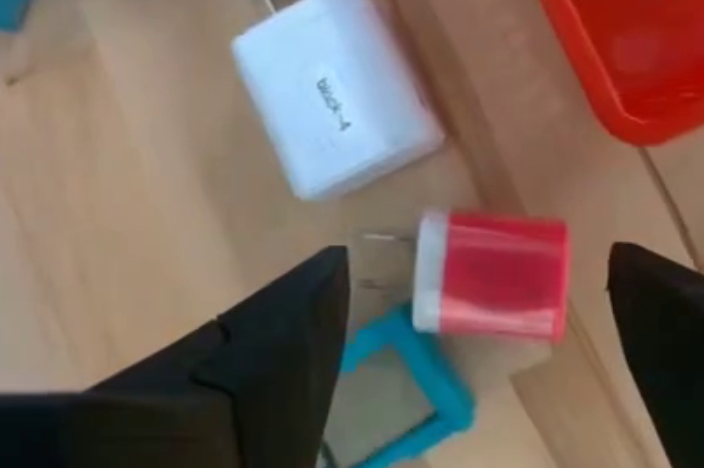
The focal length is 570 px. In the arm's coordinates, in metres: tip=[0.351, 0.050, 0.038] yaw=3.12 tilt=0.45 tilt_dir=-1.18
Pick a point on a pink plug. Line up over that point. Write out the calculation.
Pink plug: at (490, 276)
Where the gripper would land: (502, 262)
Error right in the image: about -0.003 m
Error up in the image: about -0.003 m
Image right, in the arm's axes = (cos(yaw), sin(yaw)) = (cos(3.12), sin(3.12)) = (-1.000, 0.022)
Image up, in the arm's axes = (-sin(yaw), cos(yaw)) = (-0.022, -1.000)
Move = error right * image right + error up * image up = -0.003 * (-1.000, 0.022) + (-0.003) * (-0.022, -1.000) = (0.003, 0.003) m
Target = tip + move = (0.351, 0.050) + (0.003, 0.003) = (0.354, 0.053) m
Distance to move = sqrt(0.003^2 + 0.003^2) = 0.004 m
Lined up before moving (within 0.02 m)? 0.004 < 0.02, so yes
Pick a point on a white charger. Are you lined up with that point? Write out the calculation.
White charger: at (337, 111)
Where the gripper would land: (502, 262)
Error right in the image: about -0.039 m
Error up in the image: about 0.035 m
Image right, in the arm's axes = (cos(yaw), sin(yaw)) = (cos(3.12), sin(3.12)) = (-1.000, 0.022)
Image up, in the arm's axes = (-sin(yaw), cos(yaw)) = (-0.022, -1.000)
Move = error right * image right + error up * image up = -0.039 * (-1.000, 0.022) + 0.035 * (-0.022, -1.000) = (0.038, -0.036) m
Target = tip + move = (0.351, 0.050) + (0.038, -0.036) = (0.389, 0.014) m
Distance to move = sqrt(0.038^2 + (-0.036)^2) = 0.052 m
Lined up (within 0.02 m)? 0.052 >= 0.02, so no
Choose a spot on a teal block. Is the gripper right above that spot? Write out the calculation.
Teal block: at (385, 411)
Where the gripper would land: (502, 262)
Error right in the image: about -0.031 m
Error up in the image: about -0.041 m
Image right, in the arm's axes = (cos(yaw), sin(yaw)) = (cos(3.12), sin(3.12)) = (-1.000, 0.022)
Image up, in the arm's axes = (-sin(yaw), cos(yaw)) = (-0.022, -1.000)
Move = error right * image right + error up * image up = -0.031 * (-1.000, 0.022) + (-0.041) * (-0.022, -1.000) = (0.032, 0.040) m
Target = tip + move = (0.351, 0.050) + (0.032, 0.040) = (0.383, 0.090) m
Distance to move = sqrt(0.032^2 + 0.040^2) = 0.051 m
Lined up (within 0.02 m)? 0.051 >= 0.02, so no
